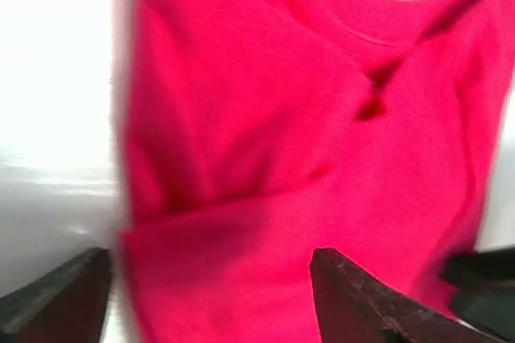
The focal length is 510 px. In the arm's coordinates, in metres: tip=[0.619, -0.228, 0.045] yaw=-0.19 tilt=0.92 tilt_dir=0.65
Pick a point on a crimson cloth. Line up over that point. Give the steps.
Crimson cloth: pixel (309, 113)
Spot straight below the gripper: (186, 247)
Error right in the image ~ 0.051 m
Error up in the image ~ 0.038 m
Image right, in the arm's axes = (cos(yaw), sin(yaw)) = (cos(-0.19), sin(-0.19)) = (0.982, -0.189)
Image up, in the arm's axes = (-sin(yaw), cos(yaw)) = (0.189, 0.982)
Move = error right * image right + error up * image up = 0.051 * (0.982, -0.189) + 0.038 * (0.189, 0.982) = (0.057, 0.028) m
Target = tip + move = (0.619, -0.228) + (0.057, 0.028) = (0.676, -0.200) m
Length of the move = sqrt(0.057**2 + 0.028**2) = 0.064 m
Lined up before the move (within 0.02 m)? 0.064 >= 0.02, so no
